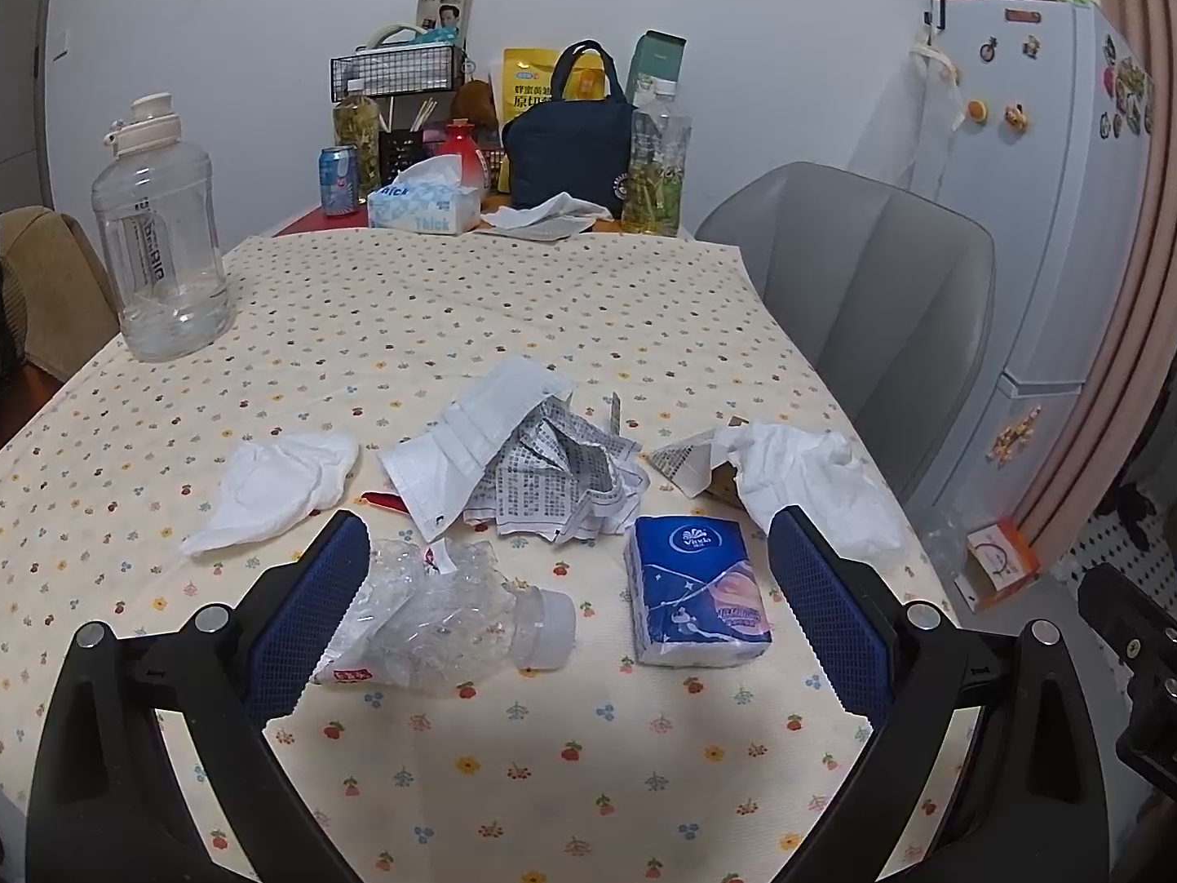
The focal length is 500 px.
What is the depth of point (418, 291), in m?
0.467
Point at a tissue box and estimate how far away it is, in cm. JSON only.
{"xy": [424, 202], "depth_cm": 60.9}
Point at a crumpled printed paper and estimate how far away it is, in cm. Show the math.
Position in the image: (534, 472)
Edge pixels: (533, 535), (600, 429)
Size in pixels = √((600 - 533)² + (535 - 429)²) = 125 px
Actual size ≈ 6.0 cm
Distance from the camera = focal length · actual size / size in pixels = 500 · 6.0 / 125 = 24.0 cm
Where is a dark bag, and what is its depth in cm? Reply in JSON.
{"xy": [567, 137], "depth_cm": 70.4}
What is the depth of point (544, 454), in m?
0.213
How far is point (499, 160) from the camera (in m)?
0.870
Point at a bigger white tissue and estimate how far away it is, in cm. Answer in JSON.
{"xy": [811, 480], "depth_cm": 21.1}
